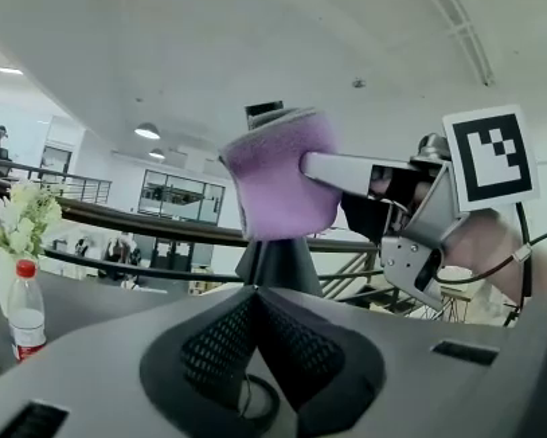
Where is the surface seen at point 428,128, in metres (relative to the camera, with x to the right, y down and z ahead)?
(2.541, -1.358, 2.637)

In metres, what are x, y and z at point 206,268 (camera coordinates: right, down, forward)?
(-2.400, 1.828, 7.117)

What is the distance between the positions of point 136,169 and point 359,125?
21.248 feet

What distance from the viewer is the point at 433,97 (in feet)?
8.180

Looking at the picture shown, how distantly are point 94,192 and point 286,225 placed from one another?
630.6 cm

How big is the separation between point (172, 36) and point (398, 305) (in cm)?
436.2

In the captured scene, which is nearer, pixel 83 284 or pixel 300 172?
pixel 300 172

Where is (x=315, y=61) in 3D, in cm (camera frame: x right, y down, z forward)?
(67.3, -233.0, 243.6)

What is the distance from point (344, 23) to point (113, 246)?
7.450 metres

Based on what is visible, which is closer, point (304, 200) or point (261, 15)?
point (304, 200)

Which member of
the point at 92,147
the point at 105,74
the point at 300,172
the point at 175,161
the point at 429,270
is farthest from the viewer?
the point at 175,161

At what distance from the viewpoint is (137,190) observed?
563.0 centimetres

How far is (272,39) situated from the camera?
6.965 feet

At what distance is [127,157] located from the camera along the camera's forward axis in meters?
5.284

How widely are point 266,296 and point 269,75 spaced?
368.0cm

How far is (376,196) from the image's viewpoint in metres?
0.152

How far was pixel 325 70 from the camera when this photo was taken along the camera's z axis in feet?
8.533

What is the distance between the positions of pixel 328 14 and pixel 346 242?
2.539m

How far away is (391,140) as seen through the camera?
3172mm

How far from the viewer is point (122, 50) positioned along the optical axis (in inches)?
77.42

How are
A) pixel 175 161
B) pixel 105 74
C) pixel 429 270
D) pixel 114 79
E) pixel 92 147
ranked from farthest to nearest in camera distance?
pixel 175 161 > pixel 92 147 > pixel 114 79 > pixel 105 74 > pixel 429 270

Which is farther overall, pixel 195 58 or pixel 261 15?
pixel 195 58

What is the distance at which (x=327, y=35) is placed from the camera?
1935mm
